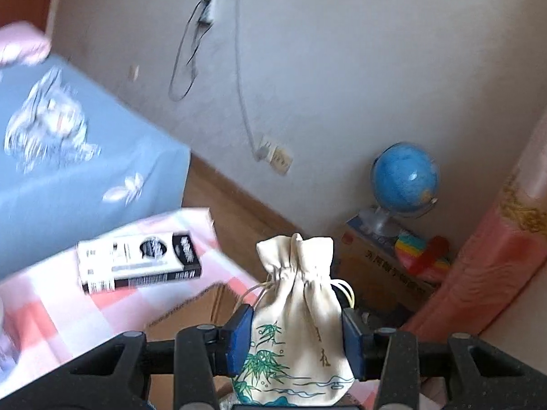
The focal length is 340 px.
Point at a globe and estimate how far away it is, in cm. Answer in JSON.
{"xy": [405, 179], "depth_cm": 87.0}
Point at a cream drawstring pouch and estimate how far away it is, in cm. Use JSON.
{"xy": [295, 364], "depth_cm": 13.6}
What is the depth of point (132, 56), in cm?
158.6
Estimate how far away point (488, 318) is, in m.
0.661
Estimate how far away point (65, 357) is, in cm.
26.5
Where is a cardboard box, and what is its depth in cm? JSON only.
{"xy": [214, 304], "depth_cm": 33.2}
